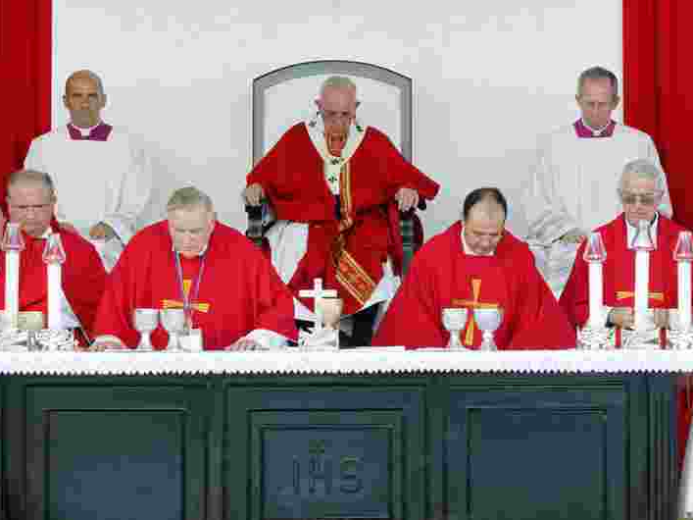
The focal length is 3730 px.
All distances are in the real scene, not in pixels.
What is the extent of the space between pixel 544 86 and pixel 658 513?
7.61 meters

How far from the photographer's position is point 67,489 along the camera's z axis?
44.8ft

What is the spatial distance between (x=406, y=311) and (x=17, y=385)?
11.0 feet

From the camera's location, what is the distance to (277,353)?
1364 centimetres

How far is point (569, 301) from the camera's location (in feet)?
56.9

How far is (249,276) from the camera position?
16113 mm

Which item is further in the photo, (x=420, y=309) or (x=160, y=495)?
(x=420, y=309)

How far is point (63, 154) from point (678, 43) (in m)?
3.48

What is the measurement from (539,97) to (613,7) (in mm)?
659

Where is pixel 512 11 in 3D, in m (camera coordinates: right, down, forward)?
(0.94, -1.41, 21.20)

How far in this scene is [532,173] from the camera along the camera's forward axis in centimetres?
1992

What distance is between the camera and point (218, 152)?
69.3ft

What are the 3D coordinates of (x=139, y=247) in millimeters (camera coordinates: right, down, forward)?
(-892, -53, 16084)

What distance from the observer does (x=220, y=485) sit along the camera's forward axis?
13.7 meters

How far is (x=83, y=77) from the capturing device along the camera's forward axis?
19.6 meters

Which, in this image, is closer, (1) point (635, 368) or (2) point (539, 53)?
(1) point (635, 368)

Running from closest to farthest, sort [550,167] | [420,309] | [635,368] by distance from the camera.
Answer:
[635,368]
[420,309]
[550,167]

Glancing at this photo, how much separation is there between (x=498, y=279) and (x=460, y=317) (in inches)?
88.6

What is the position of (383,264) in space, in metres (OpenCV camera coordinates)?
(0.19, 0.02, 18.92)

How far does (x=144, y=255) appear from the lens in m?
16.1

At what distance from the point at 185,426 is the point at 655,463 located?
5.71 ft

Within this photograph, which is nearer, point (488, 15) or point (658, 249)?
point (658, 249)

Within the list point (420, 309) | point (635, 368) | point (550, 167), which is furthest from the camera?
point (550, 167)
